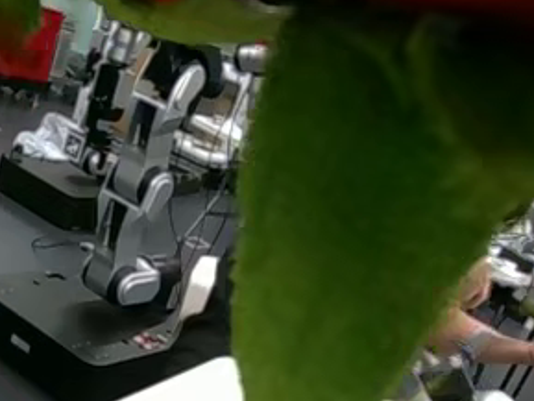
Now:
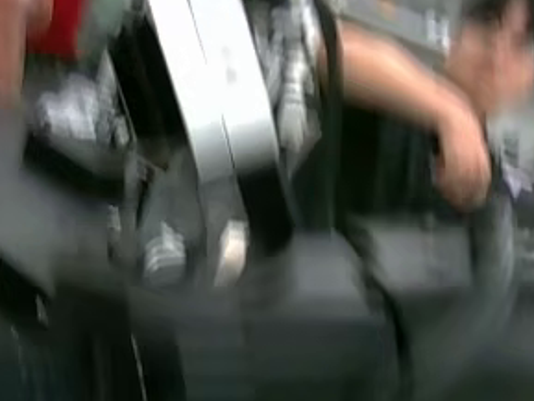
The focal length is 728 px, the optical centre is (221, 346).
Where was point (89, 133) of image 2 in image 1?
[62, 154]
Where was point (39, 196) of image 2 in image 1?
[13, 220]
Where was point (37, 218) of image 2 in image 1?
[11, 243]
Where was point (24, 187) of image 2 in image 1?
out of view
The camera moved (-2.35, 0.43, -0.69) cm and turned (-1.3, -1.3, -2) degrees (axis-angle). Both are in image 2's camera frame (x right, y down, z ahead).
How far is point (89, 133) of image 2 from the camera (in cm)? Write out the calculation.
In image 1: (62, 154)
Lens distortion: small
With the camera's turn undone = (62, 154) rotated by (1.3, 1.3, 2) degrees = (85, 132)
Parallax in x = 85 − 89 = -4 px, too small to triangulate
Estimated depth ≈ 427.5 cm
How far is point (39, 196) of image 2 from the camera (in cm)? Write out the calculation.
In image 1: (13, 220)
Lens distortion: small
With the camera's turn undone = (13, 220) rotated by (1.3, 1.3, 2) degrees = (35, 197)
Parallax in x = 35 − 39 = -4 px, too small to triangulate
Estimated depth ≈ 355.4 cm
